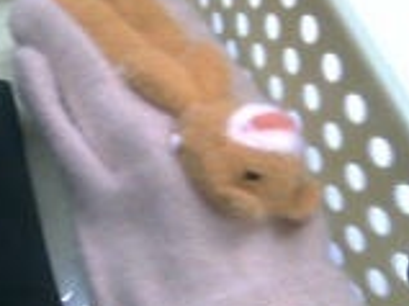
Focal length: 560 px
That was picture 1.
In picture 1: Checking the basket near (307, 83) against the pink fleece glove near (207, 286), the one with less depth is the pink fleece glove.
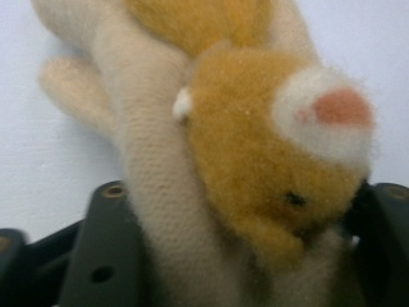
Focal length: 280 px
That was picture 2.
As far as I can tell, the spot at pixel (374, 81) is 12 centimetres from the camera.
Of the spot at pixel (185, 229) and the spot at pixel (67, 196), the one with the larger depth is the spot at pixel (67, 196).
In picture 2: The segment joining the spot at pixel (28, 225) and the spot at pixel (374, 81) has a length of 16 centimetres.
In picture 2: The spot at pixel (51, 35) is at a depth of 13 centimetres.
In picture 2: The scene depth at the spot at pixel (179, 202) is 6 centimetres.
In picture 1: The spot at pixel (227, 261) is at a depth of 17 centimetres.
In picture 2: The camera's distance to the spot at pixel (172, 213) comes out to 6 centimetres.
